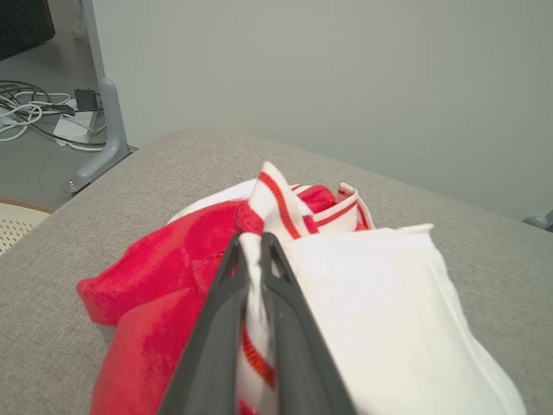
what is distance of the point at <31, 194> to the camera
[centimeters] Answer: Maybe 64.4 centimeters.
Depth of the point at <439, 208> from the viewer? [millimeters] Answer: Looks like 290 millimeters.
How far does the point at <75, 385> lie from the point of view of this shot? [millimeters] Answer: It's about 125 millimeters away.
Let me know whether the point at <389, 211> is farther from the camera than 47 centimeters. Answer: no
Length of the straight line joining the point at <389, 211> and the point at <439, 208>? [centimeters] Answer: That's roughly 6.4 centimeters.
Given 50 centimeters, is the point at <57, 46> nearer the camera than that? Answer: no
